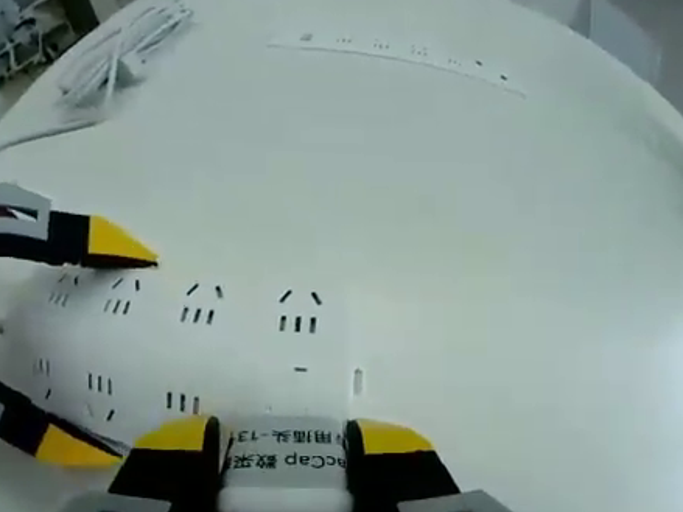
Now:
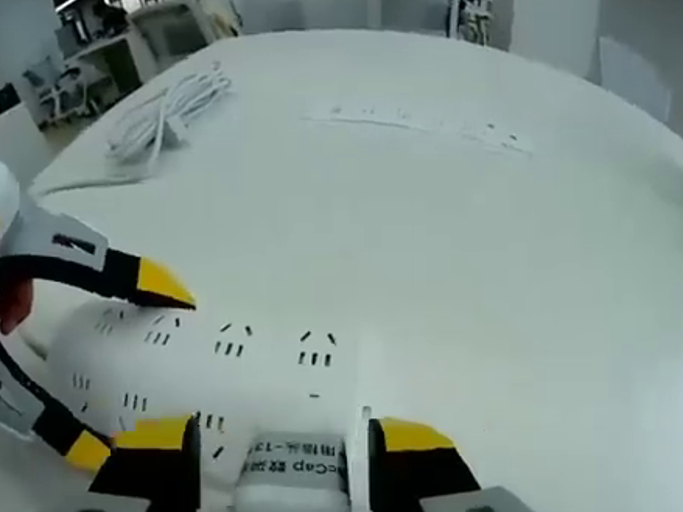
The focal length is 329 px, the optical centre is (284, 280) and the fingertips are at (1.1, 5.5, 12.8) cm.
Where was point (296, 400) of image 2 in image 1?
[279, 375]
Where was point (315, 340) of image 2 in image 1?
[296, 300]
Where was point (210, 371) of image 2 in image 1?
[179, 343]
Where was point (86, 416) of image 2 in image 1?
[50, 403]
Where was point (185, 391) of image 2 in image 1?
[153, 369]
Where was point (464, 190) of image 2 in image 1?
[451, 127]
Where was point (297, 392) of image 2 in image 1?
[280, 366]
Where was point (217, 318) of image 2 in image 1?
[181, 279]
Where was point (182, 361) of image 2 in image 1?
[147, 333]
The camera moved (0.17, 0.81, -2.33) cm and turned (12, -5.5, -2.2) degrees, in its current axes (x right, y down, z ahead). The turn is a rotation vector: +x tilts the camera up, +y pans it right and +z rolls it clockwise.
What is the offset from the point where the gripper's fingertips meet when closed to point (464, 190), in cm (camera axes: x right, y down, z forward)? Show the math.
Match in image 1: (451, 127)
Lens distortion: too large to triangulate
Estimated depth ≈ 25.2 cm
Right of the camera ≈ 16.0 cm
Down from the camera ≈ -8.0 cm
From the fingertips = (right, down, depth) - fingertips = (16.0, -8.0, 25.2) - (1.1, 5.5, 12.8) = (14.9, -13.5, 12.4) cm
Between the fingers? no
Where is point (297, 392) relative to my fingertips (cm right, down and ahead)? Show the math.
Match in image 1: (280, 366)
Lens distortion: too large to triangulate
Estimated depth ≈ 16.2 cm
Right of the camera ≈ 0.7 cm
Down from the camera ≈ 5.8 cm
From the fingertips = (right, down, depth) - fingertips = (0.7, 5.8, 16.2) - (1.1, 5.5, 12.8) = (-0.4, 0.3, 3.4) cm
Between the fingers? no
